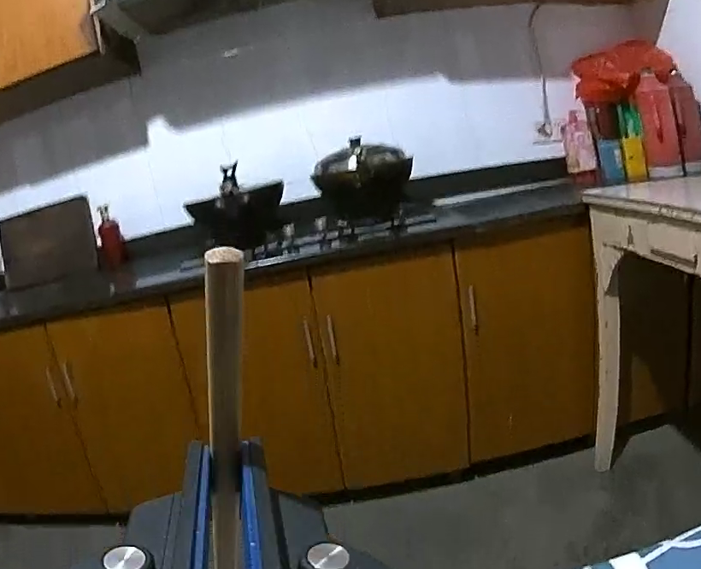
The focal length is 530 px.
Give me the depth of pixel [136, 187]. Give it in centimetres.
about 182.0 cm

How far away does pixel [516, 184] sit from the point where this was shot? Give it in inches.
about 74.6 in

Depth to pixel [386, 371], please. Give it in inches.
about 55.7 in

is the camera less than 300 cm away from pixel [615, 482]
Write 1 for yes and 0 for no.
1

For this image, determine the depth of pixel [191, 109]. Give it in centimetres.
about 178.5 cm

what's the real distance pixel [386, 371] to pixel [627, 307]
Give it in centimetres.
about 75.5 cm

